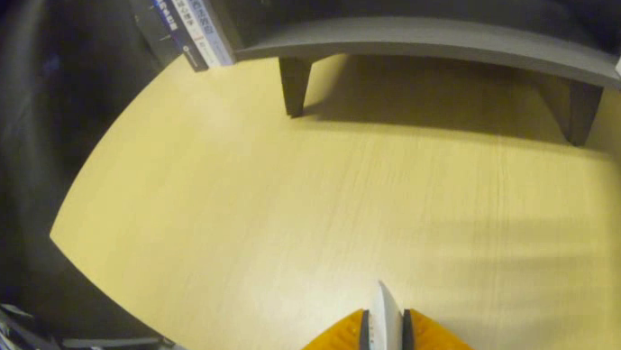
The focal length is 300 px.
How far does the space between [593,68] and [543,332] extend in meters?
0.291

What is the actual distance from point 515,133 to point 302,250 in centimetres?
26.4

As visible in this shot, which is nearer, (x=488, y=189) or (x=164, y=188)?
(x=488, y=189)

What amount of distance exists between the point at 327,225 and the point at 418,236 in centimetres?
8.5

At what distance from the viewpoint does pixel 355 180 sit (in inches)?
11.29

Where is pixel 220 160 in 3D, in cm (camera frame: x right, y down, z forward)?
(-11.3, -2.3, 35.6)

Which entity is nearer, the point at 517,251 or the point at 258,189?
the point at 517,251

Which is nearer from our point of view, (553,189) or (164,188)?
(553,189)

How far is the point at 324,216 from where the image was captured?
27.8 centimetres

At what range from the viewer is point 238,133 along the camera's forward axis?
14.56 inches

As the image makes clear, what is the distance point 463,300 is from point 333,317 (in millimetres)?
115

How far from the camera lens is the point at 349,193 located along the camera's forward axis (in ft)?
0.925

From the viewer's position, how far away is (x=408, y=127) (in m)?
0.300

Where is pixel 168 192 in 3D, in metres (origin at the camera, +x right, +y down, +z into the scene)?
(-0.192, 0.021, 0.361)

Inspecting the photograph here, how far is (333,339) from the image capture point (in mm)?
107

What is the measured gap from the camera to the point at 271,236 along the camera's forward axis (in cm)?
28.5

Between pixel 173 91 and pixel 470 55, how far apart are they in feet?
1.592

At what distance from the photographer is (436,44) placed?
21.9 cm

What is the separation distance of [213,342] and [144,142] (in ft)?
1.188

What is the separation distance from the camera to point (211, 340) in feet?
0.817

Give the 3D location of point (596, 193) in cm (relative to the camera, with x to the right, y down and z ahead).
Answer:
(28.8, 1.3, 19.7)
